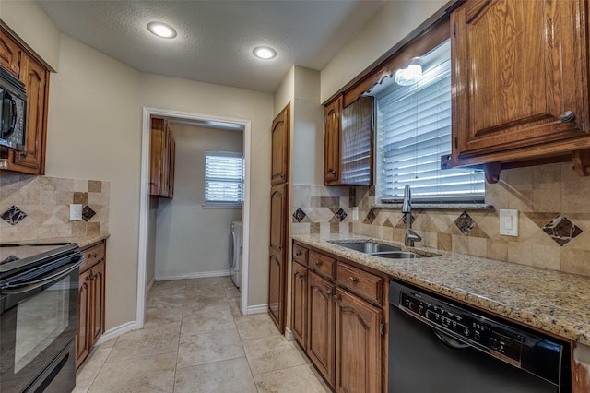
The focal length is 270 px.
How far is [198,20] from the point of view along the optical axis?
1879 mm

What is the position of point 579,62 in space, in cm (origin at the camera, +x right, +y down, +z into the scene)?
(87, -41, 82)

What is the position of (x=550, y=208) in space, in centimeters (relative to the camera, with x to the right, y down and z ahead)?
(108, 5, 113)

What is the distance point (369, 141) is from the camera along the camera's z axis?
7.66ft

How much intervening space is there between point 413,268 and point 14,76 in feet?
8.15

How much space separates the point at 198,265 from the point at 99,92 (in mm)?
2833

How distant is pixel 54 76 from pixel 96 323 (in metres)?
1.93

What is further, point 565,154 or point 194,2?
point 194,2

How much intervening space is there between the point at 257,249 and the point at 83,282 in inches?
58.6

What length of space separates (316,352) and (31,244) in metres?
1.94

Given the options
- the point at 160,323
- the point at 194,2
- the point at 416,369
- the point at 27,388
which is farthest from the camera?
the point at 160,323

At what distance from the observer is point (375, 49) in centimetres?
180

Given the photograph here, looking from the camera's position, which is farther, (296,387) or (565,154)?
(296,387)

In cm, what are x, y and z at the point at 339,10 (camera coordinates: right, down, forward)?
(29, -122, 177)

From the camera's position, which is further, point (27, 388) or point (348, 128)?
point (348, 128)

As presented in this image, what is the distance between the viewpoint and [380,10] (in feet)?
5.72

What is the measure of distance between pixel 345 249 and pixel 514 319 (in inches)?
36.7

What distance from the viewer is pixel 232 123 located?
288cm

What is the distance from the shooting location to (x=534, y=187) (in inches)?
46.6

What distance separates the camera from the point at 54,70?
2.03 meters

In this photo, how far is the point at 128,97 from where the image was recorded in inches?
97.6

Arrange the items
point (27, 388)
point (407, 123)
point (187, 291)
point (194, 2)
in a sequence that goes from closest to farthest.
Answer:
1. point (27, 388)
2. point (194, 2)
3. point (407, 123)
4. point (187, 291)

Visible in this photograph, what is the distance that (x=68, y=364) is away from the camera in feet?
5.14
